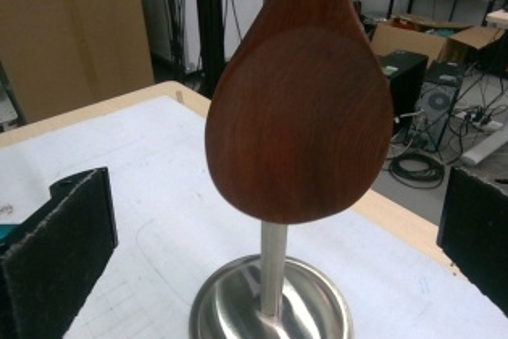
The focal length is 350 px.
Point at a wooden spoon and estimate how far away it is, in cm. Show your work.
Position in the image: (299, 126)
Endpoints: (213, 99), (389, 99)
Size in pixels = 389 - 213 = 176 px
Physical size ≈ 6.5 cm
Depth = focal length * physical size / size in pixels = 350 * 6.5 / 176 = 12.9 cm
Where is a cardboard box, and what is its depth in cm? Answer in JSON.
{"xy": [63, 18], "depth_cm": 172.2}
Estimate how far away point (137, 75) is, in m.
2.07
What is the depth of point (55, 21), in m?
1.71
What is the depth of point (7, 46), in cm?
166.2
